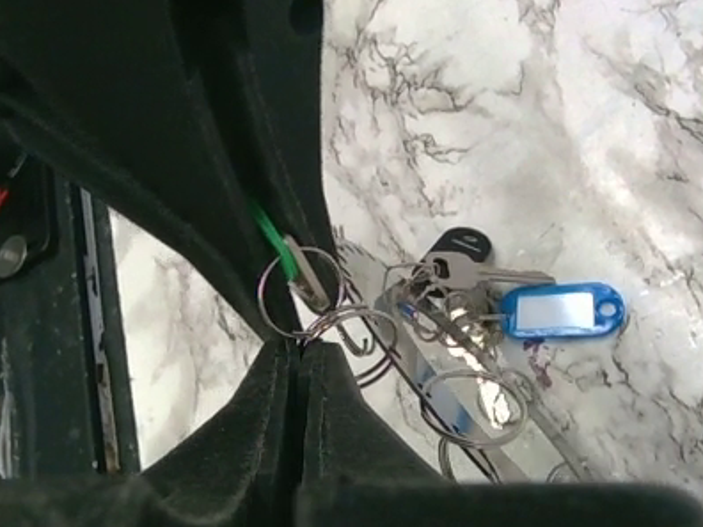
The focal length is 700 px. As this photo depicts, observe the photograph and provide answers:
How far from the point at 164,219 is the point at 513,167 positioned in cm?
20.6

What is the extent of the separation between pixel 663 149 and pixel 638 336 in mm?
79

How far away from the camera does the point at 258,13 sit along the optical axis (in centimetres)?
9.7

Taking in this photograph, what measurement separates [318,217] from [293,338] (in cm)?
2.8

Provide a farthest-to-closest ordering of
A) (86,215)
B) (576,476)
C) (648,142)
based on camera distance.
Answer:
1. (86,215)
2. (648,142)
3. (576,476)

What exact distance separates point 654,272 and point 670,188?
3.5 cm

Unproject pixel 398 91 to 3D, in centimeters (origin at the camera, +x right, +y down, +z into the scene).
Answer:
(2.4, -8.9, 36.0)

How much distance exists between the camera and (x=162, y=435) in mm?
357

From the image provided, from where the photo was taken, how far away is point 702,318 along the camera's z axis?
0.256 metres

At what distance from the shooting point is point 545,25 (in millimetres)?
332

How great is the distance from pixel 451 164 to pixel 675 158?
9.6cm

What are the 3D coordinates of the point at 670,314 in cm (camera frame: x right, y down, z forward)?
(11.9, 1.9, 26.1)

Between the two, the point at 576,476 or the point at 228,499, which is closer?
the point at 228,499

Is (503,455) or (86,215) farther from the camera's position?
(86,215)

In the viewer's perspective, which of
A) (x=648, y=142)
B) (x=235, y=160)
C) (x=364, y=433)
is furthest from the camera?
(x=648, y=142)

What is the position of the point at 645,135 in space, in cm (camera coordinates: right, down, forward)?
(12.2, -5.3, 29.0)

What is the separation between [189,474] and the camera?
7.8 cm

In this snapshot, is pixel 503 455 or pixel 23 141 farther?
pixel 503 455

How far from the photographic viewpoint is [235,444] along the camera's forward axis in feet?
0.289

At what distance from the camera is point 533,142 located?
12.34 inches

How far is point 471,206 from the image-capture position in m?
0.317

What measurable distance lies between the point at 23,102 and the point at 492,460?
21.7 centimetres

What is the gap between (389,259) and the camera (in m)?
0.328
